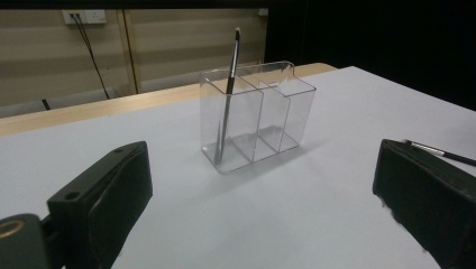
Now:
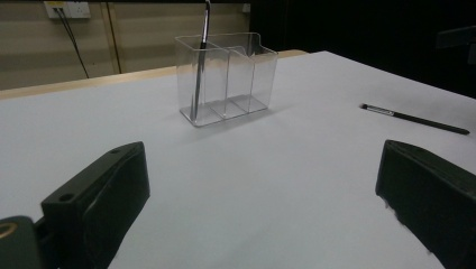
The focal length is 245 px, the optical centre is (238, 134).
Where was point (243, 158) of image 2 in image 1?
[277, 220]
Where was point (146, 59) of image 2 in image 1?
[160, 64]
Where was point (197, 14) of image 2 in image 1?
[212, 17]
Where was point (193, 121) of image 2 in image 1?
[218, 166]
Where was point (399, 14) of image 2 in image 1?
[431, 22]
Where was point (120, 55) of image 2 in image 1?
[135, 59]
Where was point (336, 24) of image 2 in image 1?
[359, 31]
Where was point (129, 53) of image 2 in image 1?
[144, 57]
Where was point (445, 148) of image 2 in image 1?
out of view
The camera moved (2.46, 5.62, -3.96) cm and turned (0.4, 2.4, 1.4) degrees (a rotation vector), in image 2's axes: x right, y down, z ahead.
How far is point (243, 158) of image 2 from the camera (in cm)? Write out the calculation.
In image 1: (277, 220)
Lens distortion: small
With the camera's turn undone = (277, 220) rotated by (-0.4, -2.4, -1.4) degrees = (269, 221)
Shift in y = 221 - 158 = 63 px
Pixels from centre = 221 - 134 = 87 px
Depth = (focal length · move down - pixels from centre · move ahead) / shift = (245 · 5.62 - 87 · (-3.96)) / 63 = (1376.9 - (-344.52)) / 63 = 1721.42 / 63 = 27.3 cm
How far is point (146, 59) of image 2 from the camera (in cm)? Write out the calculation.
In image 1: (160, 64)
Lens distortion: small
With the camera's turn undone = (160, 64) rotated by (-0.4, -2.4, -1.4) degrees = (147, 67)
Shift in y = 67 - 59 = 8 px, too small to triangulate
Estimated depth ≈ 152.6 cm
